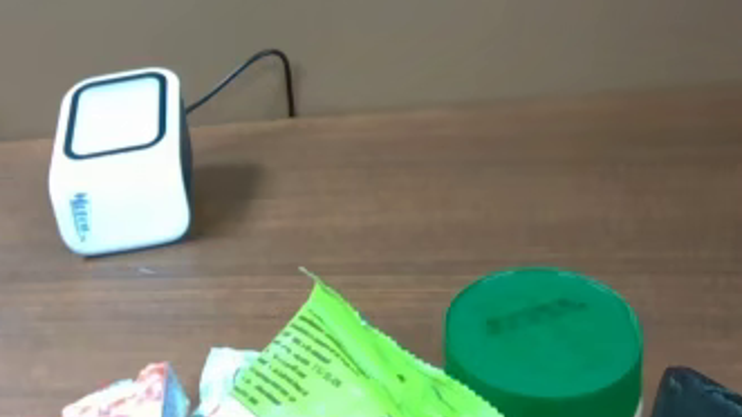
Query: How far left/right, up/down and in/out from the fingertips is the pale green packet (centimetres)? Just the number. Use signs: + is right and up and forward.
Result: [2.2, -11.4, 11.5]
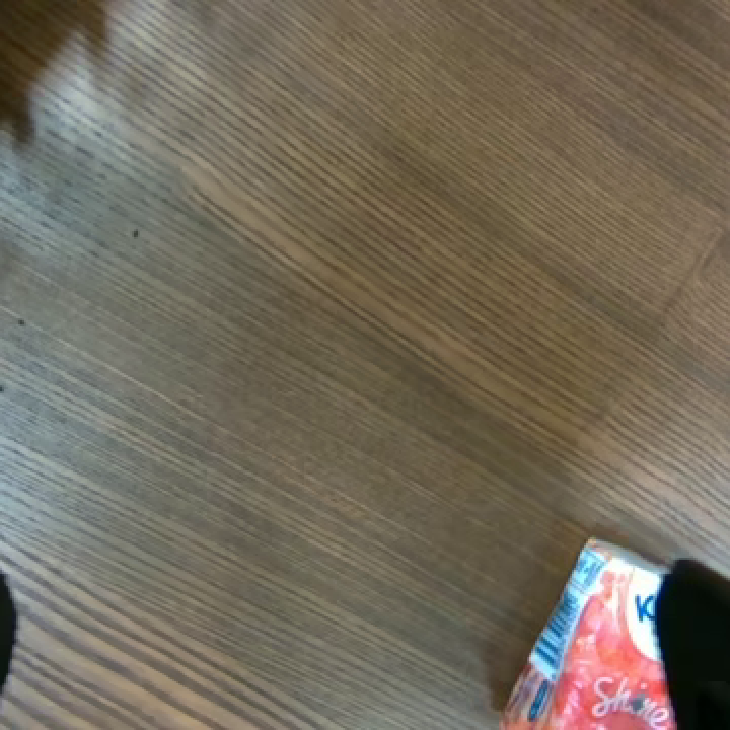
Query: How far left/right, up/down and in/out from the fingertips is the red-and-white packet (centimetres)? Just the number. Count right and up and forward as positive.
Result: [8.0, -10.9, 7.0]
